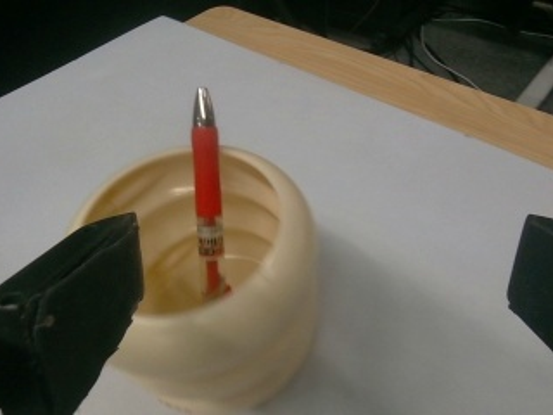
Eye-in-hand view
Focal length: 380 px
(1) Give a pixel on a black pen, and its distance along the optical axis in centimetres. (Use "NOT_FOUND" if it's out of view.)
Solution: NOT_FOUND
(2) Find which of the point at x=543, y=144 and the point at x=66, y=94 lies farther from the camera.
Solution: the point at x=66, y=94
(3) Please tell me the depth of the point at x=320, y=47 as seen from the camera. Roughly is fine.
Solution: roughly 44 centimetres
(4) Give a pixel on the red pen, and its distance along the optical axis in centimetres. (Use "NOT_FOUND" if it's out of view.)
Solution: x=206, y=185, 16 centimetres
